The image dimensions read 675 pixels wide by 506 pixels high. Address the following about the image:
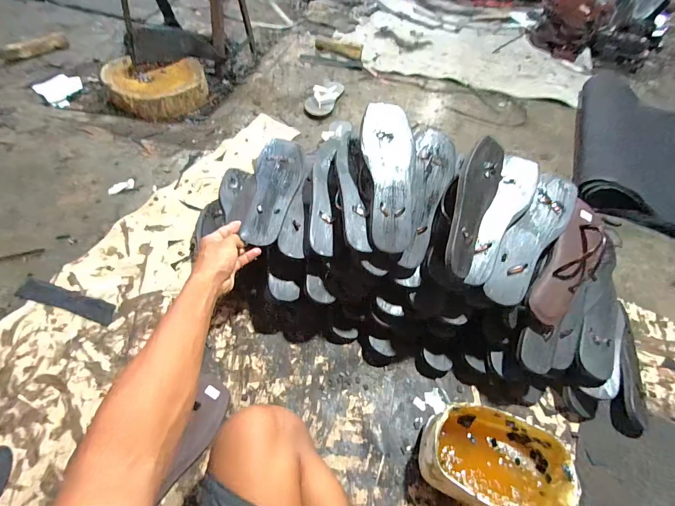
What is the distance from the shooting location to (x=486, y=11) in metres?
1.861

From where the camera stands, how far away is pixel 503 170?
2.001ft

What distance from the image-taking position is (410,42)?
1.599 metres

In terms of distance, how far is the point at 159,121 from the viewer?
117.3 cm

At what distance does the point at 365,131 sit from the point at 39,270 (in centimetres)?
75.6

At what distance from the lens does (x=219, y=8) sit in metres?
1.246

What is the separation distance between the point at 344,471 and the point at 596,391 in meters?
0.453

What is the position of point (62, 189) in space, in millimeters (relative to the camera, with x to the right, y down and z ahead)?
(-710, -164, 866)

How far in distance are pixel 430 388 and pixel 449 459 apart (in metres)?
0.128

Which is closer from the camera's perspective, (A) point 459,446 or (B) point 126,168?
(A) point 459,446

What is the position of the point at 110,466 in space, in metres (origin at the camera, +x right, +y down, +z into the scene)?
(-0.188, 0.177, 0.278)

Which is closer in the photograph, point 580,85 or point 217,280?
point 217,280

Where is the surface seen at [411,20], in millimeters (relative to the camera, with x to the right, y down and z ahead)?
(373, -1174, 1699)

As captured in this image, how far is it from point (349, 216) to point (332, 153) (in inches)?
6.29

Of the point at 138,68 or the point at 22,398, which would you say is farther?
the point at 138,68

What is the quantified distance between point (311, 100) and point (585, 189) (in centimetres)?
93.2

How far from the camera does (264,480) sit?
0.379 metres

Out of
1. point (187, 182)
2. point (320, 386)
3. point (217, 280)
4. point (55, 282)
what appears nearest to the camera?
point (217, 280)

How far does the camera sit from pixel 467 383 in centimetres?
65.0

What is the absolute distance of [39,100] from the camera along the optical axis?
1.185 m

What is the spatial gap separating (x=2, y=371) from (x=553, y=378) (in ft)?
3.292

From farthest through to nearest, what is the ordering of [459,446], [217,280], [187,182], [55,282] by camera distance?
[187,182] > [55,282] > [459,446] > [217,280]

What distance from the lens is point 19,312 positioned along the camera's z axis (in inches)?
26.91
